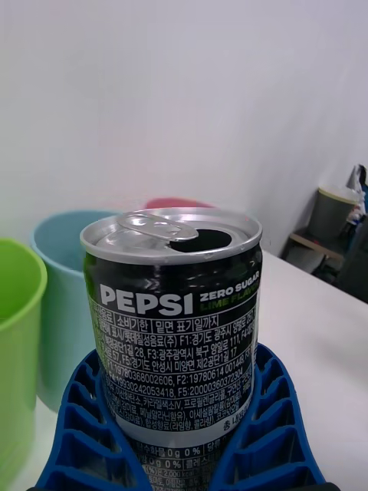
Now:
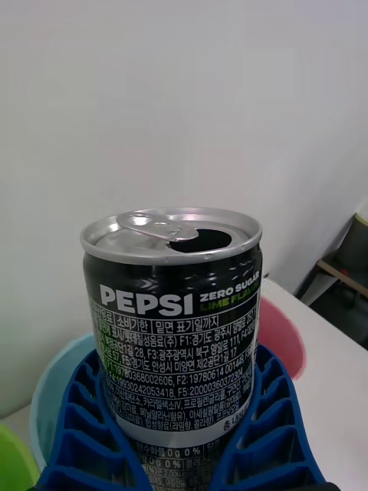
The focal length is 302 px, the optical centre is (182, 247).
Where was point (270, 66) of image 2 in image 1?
[199, 28]
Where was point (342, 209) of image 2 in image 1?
[302, 179]
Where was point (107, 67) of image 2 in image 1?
[69, 14]
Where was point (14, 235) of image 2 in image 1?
[10, 144]
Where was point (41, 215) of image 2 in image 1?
[29, 130]
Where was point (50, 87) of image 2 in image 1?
[29, 25]
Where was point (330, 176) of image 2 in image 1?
[280, 141]
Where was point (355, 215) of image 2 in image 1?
[318, 190]
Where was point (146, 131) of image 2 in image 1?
[104, 71]
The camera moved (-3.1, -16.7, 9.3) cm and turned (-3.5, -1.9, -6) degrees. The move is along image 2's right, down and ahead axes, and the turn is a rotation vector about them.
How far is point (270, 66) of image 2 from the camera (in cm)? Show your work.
Same point in image 1: (199, 28)
Lens distortion: small
Without the rotation = (199, 28) rotated by (3.5, 1.9, 6) degrees = (235, 1)
Disparity in y = 1 - 66 = -65 px
Pixels from centre = 1 - 247 = -246 px
Depth = (focal length × move down - pixels from centre × move ahead) / disparity = (302 × (-16.7) - (-246) × 9.3) / (-65) = (-5043.4 - (-2287.8)) / (-65) = -2755.6 / (-65) = 42.4 cm
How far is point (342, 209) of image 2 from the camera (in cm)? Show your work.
Same point in image 1: (302, 179)
Lens distortion: small
Without the rotation = (302, 179) rotated by (3.5, 1.9, 6) degrees = (323, 172)
Disparity in y = 172 - 209 = -37 px
Pixels from centre = 172 - 247 = -75 px
Depth = (focal length × move down - pixels from centre × move ahead) / disparity = (302 × (-16.7) - (-75) × 9.3) / (-37) = (-5043.4 - (-697.5)) / (-37) = -4345.9 / (-37) = 117.5 cm
